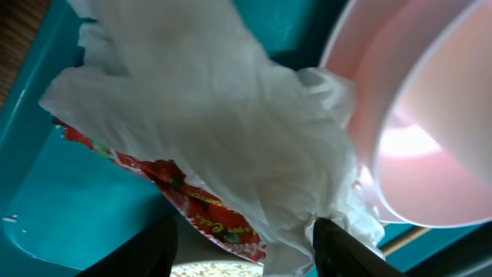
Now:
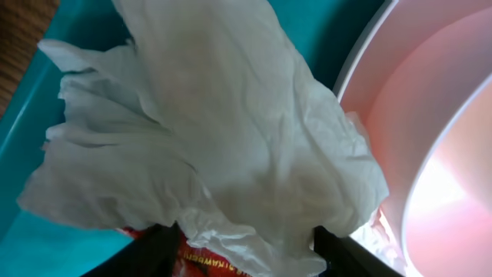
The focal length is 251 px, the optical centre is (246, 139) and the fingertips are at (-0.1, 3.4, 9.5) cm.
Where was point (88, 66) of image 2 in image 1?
[101, 19]
